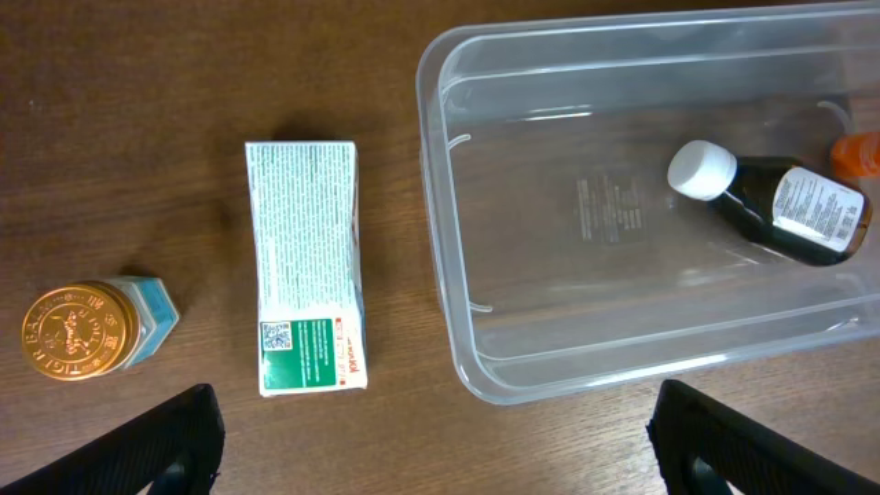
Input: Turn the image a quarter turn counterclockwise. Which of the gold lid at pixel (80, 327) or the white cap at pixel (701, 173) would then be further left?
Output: the white cap
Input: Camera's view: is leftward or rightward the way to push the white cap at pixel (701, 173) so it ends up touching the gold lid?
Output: leftward
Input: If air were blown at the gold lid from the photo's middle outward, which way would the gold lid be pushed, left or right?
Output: left
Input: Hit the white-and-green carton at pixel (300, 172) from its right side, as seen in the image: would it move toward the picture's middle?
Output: no
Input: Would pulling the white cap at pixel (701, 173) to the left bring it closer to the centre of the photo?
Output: yes
